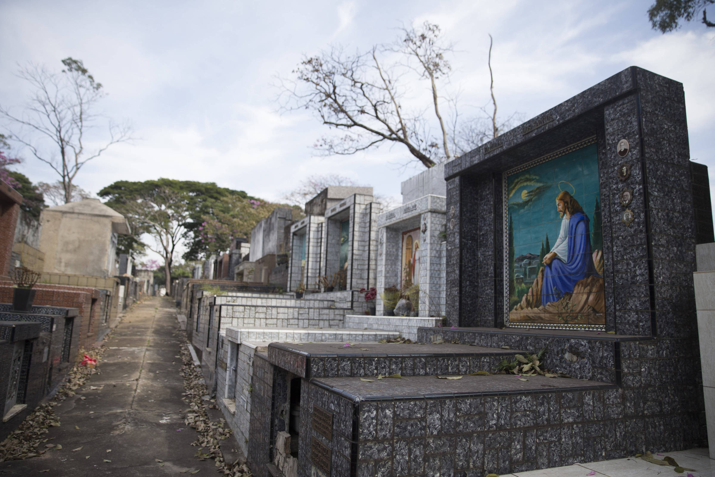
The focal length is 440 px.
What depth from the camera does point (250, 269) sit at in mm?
20922

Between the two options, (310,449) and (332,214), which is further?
(332,214)

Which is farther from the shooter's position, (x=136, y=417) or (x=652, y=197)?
(x=136, y=417)

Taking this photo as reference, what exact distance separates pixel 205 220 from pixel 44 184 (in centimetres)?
1013

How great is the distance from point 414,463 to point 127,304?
21018 millimetres

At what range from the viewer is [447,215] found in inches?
295

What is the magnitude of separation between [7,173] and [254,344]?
911 inches

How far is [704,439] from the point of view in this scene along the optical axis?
388cm

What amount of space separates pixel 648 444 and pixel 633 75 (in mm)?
3426

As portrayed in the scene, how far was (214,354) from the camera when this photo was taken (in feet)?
27.0

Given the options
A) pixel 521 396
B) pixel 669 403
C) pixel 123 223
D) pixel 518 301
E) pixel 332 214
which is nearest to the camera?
pixel 521 396

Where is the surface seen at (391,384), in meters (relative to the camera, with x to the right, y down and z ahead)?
(0.25, 1.08, 3.24)

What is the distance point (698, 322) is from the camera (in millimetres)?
3705

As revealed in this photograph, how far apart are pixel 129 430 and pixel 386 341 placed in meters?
3.91

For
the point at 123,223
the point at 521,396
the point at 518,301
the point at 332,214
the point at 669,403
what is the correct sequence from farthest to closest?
1. the point at 123,223
2. the point at 332,214
3. the point at 518,301
4. the point at 669,403
5. the point at 521,396

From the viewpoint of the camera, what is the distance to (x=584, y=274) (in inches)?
214

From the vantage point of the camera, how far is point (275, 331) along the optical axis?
20.9 ft

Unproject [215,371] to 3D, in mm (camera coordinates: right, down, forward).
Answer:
(-2630, 2459, 8109)

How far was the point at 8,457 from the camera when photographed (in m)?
4.91

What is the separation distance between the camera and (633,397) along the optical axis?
3.62 m

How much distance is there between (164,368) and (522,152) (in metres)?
8.95

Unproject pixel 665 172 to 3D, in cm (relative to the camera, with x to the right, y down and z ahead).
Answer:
(300, -64, 427)

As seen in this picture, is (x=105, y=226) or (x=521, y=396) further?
(x=105, y=226)
